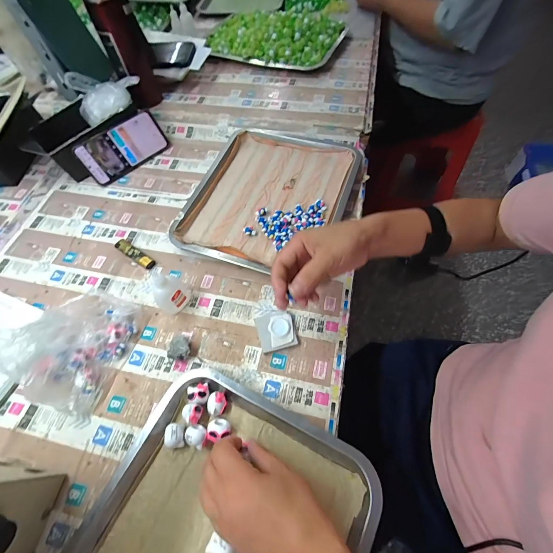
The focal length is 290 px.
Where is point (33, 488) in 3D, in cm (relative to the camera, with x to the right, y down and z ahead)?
(-24.0, 20.9, 29.0)

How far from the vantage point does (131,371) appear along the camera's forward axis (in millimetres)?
393

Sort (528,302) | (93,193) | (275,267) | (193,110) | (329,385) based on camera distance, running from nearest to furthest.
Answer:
(275,267) < (329,385) < (93,193) < (193,110) < (528,302)

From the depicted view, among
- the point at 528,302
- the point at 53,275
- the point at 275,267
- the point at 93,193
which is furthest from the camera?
the point at 528,302

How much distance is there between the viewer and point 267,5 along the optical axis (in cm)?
91.1

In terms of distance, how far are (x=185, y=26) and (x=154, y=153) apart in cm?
39.0

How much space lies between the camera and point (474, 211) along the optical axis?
38.4cm

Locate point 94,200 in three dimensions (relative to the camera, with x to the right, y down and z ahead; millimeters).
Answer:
(-341, -143, 552)

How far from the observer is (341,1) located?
2.362ft

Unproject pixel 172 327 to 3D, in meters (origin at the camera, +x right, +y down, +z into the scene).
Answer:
(-0.149, 0.073, 0.423)

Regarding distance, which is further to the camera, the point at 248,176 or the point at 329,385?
the point at 248,176

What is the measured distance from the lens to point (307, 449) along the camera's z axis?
0.335 m

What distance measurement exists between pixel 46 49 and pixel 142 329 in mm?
520

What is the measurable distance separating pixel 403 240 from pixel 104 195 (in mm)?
532

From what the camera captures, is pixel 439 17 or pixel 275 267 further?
pixel 439 17

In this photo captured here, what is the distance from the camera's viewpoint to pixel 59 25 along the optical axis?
526 millimetres

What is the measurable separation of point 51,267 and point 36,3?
432 mm

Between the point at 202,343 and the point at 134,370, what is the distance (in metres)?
0.095

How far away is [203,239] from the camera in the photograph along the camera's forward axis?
494 mm

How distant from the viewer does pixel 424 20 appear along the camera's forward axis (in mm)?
674

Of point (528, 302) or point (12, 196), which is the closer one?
point (12, 196)

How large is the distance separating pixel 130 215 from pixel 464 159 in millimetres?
1220

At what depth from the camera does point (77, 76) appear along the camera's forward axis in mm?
549
